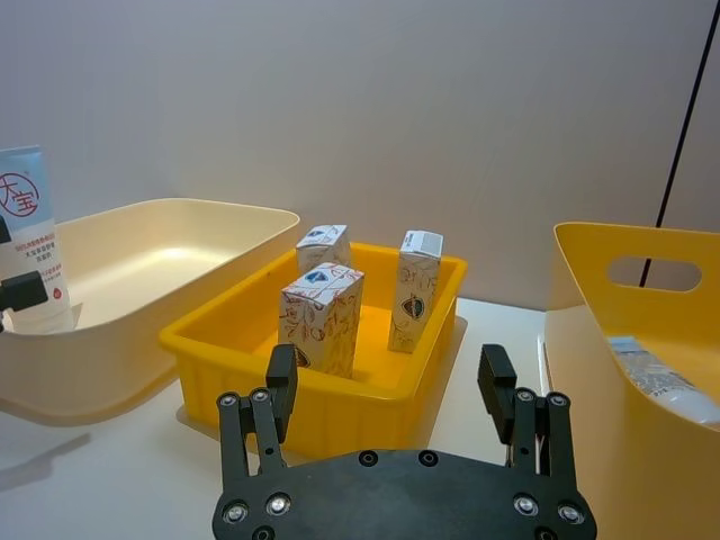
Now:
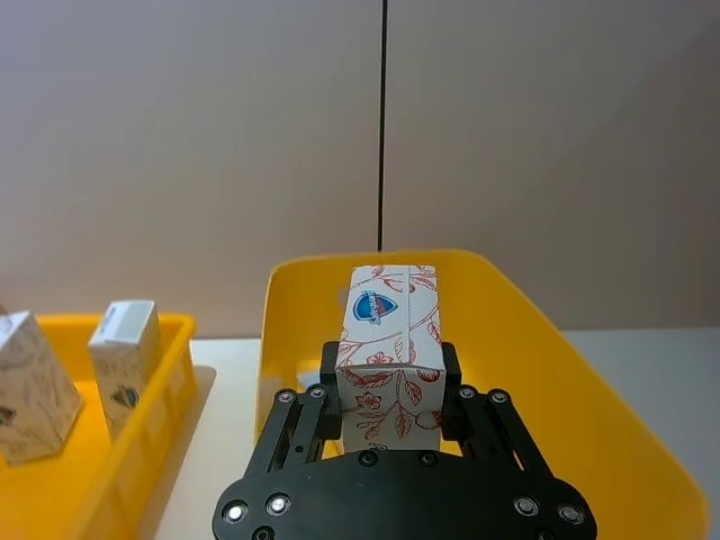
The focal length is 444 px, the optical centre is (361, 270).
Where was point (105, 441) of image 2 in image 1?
[379, 347]
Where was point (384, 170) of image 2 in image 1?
[685, 146]
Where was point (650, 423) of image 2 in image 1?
out of view
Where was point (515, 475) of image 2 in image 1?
on the gripper
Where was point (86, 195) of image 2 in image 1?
[387, 149]
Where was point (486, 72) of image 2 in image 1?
out of view
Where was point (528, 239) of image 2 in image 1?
out of view
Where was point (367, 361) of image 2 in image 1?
out of view
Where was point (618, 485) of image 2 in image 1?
out of view
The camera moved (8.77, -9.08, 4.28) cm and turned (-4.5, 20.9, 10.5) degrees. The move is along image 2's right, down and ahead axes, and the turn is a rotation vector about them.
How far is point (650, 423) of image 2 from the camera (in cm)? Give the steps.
Match in image 1: out of view, so can't triangulate
Estimated depth ≈ 38.8 cm
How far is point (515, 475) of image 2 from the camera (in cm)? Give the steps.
Match in image 1: it moves with the camera, so can't triangulate
Estimated depth ≈ 11.6 cm
